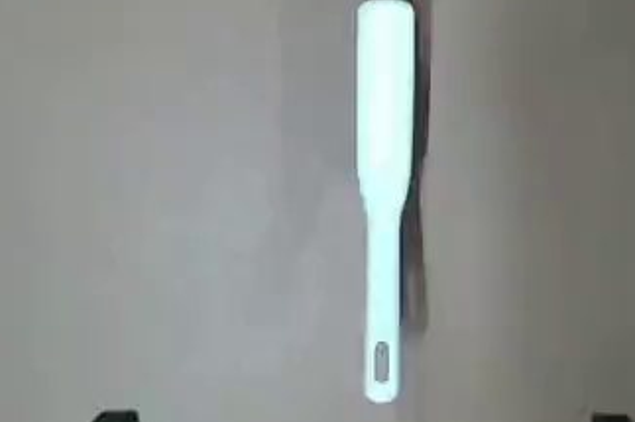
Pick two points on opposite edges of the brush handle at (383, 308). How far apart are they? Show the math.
Physical size ~ 12.6 cm
Edges: (383, 218), (383, 401)
Apparent size = 401 - 218 = 183 px
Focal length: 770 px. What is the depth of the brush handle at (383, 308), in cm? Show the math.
Distance from the camera = focal length * physical size / apparent size = 770 * 12.6 / 183 = 53.0 cm
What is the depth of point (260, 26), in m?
0.566
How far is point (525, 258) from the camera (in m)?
0.594
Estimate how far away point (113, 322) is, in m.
0.606
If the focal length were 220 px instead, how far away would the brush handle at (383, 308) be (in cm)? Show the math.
Distance from the camera = focal length * physical size / apparent size = 220 * 12.6 / 183 = 15.1 cm
